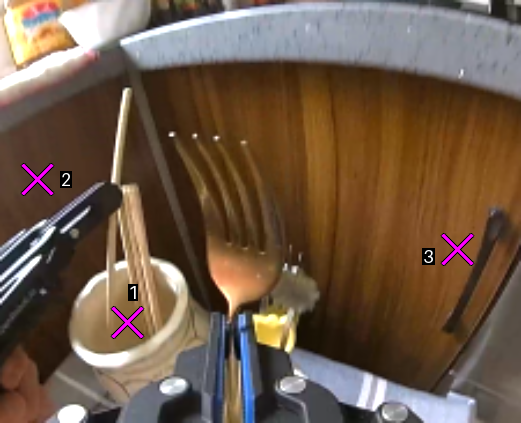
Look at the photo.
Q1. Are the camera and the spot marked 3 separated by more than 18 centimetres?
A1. yes

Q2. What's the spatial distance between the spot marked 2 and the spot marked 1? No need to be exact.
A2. 25 centimetres or so.

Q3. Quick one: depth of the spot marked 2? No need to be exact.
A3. The spot marked 2 sits about 33 centimetres away.

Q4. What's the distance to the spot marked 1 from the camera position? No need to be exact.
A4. 21 centimetres from the camera.

